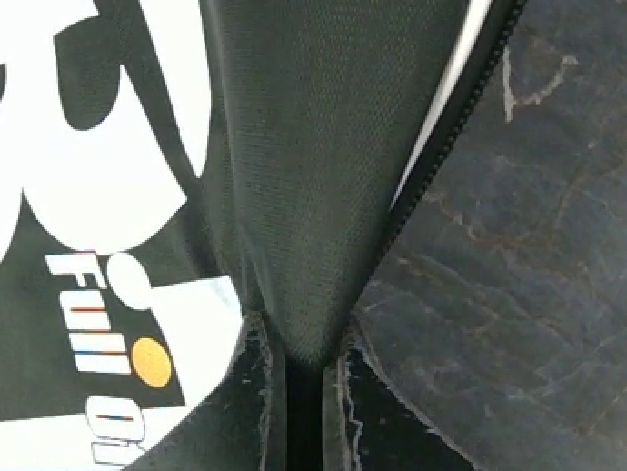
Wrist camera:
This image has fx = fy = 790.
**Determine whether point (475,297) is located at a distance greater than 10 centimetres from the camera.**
yep

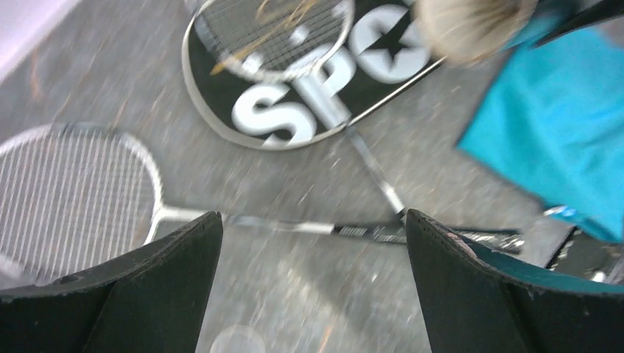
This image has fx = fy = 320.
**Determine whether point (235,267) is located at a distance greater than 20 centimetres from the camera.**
yep

